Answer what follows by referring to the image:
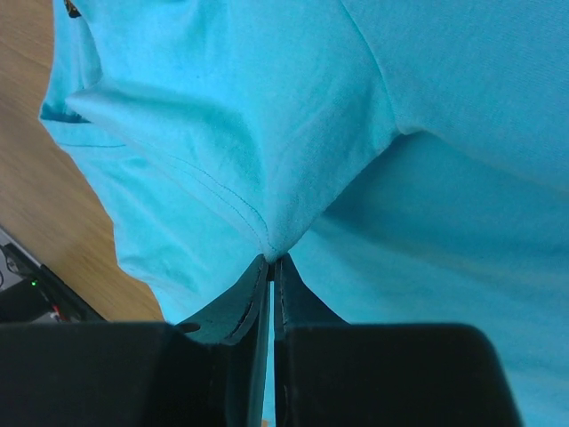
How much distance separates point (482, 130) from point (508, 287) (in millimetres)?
64

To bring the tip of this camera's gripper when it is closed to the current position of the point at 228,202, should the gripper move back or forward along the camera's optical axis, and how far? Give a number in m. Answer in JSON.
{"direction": "forward", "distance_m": 0.020}

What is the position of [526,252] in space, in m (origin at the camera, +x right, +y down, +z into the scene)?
(0.086, 0.013, 0.124)

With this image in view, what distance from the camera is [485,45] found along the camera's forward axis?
0.100 meters

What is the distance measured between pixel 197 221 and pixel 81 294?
0.337 meters

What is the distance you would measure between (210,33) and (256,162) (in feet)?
0.193

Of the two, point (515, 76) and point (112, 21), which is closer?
point (515, 76)

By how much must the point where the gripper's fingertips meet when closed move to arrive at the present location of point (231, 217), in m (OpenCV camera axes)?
(-0.022, -0.019, 0.025)

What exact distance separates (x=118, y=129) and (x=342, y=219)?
0.436 ft

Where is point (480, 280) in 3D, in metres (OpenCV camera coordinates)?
(0.077, 0.026, 0.139)

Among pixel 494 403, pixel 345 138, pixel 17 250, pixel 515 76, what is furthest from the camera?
pixel 17 250

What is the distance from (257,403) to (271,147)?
99 mm

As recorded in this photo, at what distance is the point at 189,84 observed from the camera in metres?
0.169

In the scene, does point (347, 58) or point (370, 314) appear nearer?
point (347, 58)

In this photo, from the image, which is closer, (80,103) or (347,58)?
(347,58)

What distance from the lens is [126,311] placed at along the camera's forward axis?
0.394 meters

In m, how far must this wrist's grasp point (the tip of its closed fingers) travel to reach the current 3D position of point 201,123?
0.074

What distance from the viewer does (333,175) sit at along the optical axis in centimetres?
13.4

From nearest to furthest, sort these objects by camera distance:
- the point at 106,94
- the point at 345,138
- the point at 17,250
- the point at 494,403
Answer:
the point at 494,403
the point at 345,138
the point at 106,94
the point at 17,250

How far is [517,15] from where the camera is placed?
9.4 centimetres

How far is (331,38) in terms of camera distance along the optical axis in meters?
0.120

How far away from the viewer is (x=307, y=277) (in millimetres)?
192

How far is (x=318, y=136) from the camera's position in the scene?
13.0cm

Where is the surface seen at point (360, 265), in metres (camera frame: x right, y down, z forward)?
(0.036, 0.024, 0.169)

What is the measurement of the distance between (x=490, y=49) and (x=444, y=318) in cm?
11.0

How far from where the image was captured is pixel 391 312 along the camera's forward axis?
17.2 centimetres

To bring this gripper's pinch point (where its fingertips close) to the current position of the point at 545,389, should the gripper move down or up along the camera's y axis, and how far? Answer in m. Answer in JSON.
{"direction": "down", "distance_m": 0.053}
